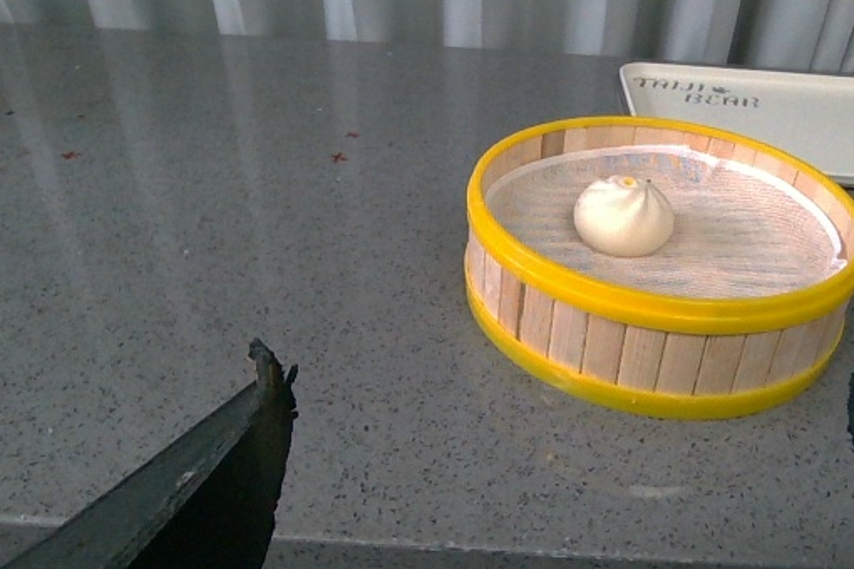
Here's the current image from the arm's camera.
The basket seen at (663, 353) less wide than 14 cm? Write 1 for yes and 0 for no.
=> 0
